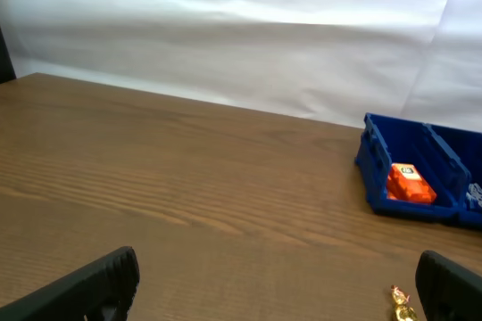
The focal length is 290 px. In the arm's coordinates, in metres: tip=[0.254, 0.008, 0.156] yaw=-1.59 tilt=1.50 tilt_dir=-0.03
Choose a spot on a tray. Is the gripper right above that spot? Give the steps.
Tray: at (370, 170)
Where the gripper would land: below the image
Offset right in the image ≈ 0.143 m
Offset up in the image ≈ 0.289 m
Image right, in the arm's axes = (cos(yaw), sin(yaw)) = (cos(-1.59), sin(-1.59)) = (-0.019, -1.000)
Image up, in the arm's axes = (-sin(yaw), cos(yaw)) = (1.000, -0.019)
Move = offset right * image right + offset up * image up = 0.143 * (-0.019, -1.000) + 0.289 * (1.000, -0.019) = (0.286, -0.148) m
Target = tip + move = (0.254, 0.008) + (0.286, -0.148) = (0.540, -0.140) m
Distance to move = sqrt(0.286^2 + (-0.148)^2) = 0.322 m
Lined up (within 0.02 m)? 0.322 >= 0.02, so no
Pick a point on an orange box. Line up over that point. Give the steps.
Orange box: at (410, 184)
Where the gripper would land: below the image
Offset right in the image ≈ 0.184 m
Offset up in the image ≈ 0.253 m
Image right, in the arm's axes = (cos(yaw), sin(yaw)) = (cos(-1.59), sin(-1.59)) = (-0.019, -1.000)
Image up, in the arm's axes = (-sin(yaw), cos(yaw)) = (1.000, -0.019)
Move = offset right * image right + offset up * image up = 0.184 * (-0.019, -1.000) + 0.253 * (1.000, -0.019) = (0.250, -0.189) m
Target = tip + move = (0.254, 0.008) + (0.250, -0.189) = (0.504, -0.181) m
Distance to move = sqrt(0.250^2 + (-0.189)^2) = 0.313 m
Already lined up (within 0.02 m)? 0.313 >= 0.02, so no
